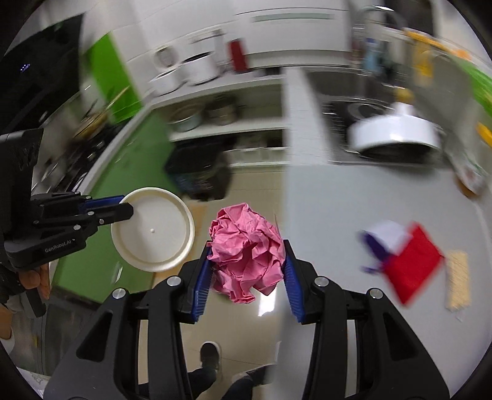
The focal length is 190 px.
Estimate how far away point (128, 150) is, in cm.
93.5
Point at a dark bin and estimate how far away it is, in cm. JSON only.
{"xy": [200, 175], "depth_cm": 123.4}
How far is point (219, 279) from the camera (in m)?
0.104
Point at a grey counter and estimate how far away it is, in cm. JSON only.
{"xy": [353, 197], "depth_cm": 30.1}
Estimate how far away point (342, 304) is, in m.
0.061
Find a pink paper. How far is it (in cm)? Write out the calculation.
Position in the image: (247, 251)
Endpoints: (207, 258), (284, 248)
Apparent size = sqrt((284 - 207)^2 + (258 - 248)^2) = 78 px
True size ≈ 4.5 cm
Depth = focal length * true size / apparent size = 190 * 4.5 / 78 = 11.0 cm
